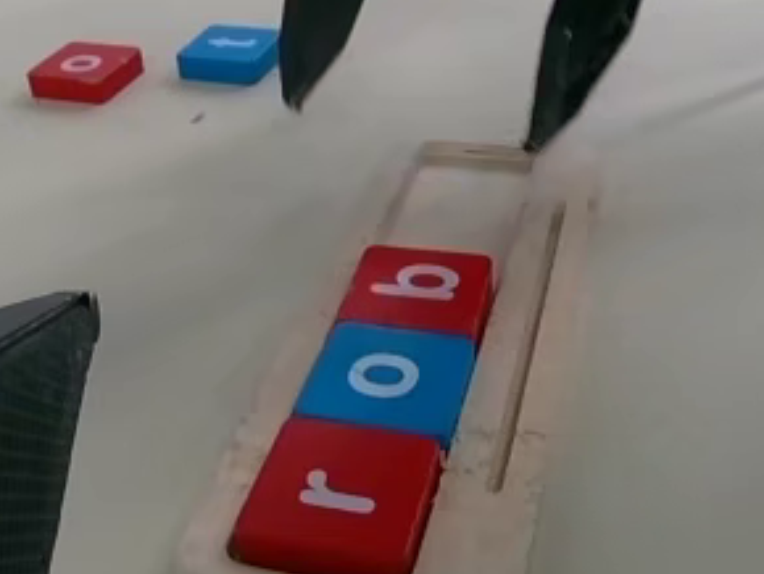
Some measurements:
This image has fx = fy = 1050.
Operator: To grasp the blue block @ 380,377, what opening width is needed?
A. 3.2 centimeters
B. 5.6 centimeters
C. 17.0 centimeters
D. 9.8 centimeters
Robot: A
